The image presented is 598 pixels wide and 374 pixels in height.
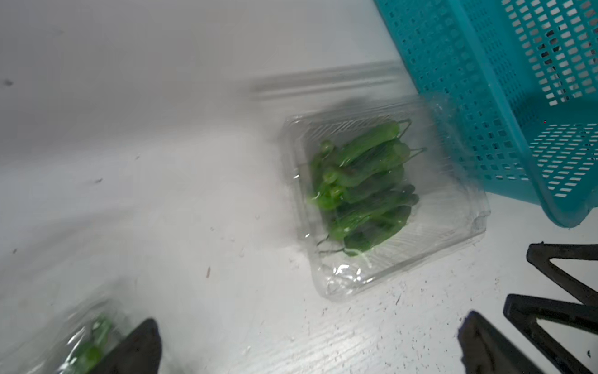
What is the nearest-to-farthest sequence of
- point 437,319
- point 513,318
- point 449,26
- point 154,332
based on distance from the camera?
point 154,332 → point 513,318 → point 449,26 → point 437,319

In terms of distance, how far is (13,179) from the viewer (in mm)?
212

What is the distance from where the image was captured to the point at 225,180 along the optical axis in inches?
10.33

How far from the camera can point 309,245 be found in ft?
0.939

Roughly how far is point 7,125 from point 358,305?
0.309 meters

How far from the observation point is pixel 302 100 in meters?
0.294

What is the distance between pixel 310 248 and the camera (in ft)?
0.939

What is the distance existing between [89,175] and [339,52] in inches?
9.78

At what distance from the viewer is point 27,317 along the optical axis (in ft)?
0.694

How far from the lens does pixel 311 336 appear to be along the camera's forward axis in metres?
0.280

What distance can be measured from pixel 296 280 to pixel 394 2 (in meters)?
0.279

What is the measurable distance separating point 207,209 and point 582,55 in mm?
470

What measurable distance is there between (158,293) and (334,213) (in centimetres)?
14.8

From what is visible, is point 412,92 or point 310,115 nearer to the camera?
point 310,115

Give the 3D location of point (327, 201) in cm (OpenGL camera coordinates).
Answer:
(2.4, -1.0, -25.8)

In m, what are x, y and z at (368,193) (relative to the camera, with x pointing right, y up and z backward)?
(0.062, -0.004, -0.271)

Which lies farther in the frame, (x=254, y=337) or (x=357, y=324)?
(x=357, y=324)

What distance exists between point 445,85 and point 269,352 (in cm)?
28.2

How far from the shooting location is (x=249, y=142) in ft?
0.892

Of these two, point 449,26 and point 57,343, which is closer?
point 57,343

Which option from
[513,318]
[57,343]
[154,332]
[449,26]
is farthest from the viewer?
[449,26]

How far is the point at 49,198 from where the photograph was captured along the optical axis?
0.717ft

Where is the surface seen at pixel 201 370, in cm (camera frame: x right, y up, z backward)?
(-7.4, -13.0, -24.7)
